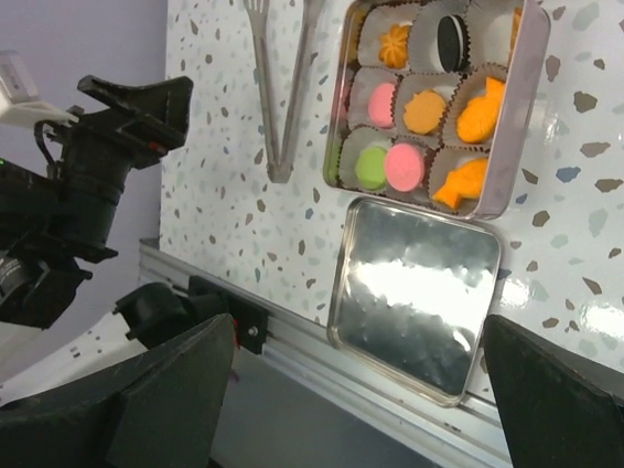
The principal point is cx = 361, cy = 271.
In the camera's frame, with x forward, y left, z up, what is the (x, y, z) position of the tin lid in centimeters?
Answer:
[45.3, -5.8, 0.1]
